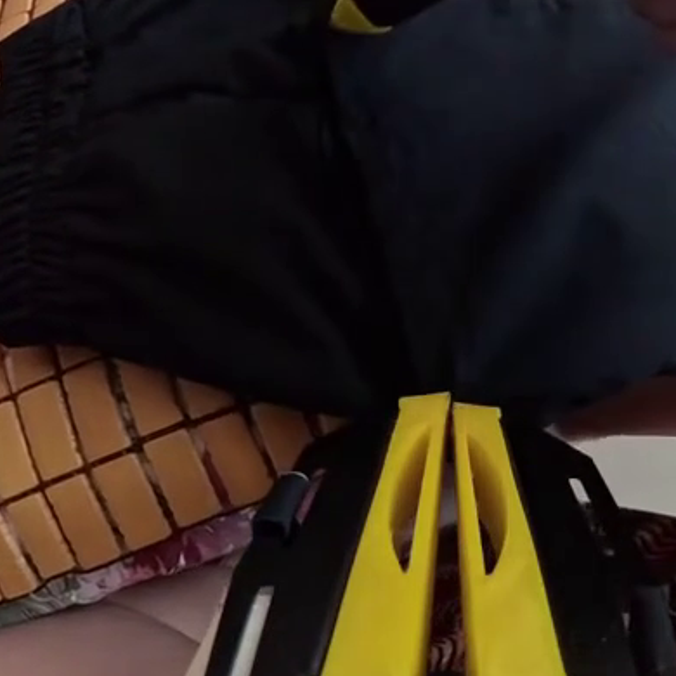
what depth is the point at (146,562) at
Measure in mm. Depth: 215 mm.
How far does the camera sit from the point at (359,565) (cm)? The point at (359,565) sits about 7.5 cm away.
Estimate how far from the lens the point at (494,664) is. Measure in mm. Its depth is about 55 mm.
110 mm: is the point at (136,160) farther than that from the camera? yes
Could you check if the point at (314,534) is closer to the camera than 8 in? yes
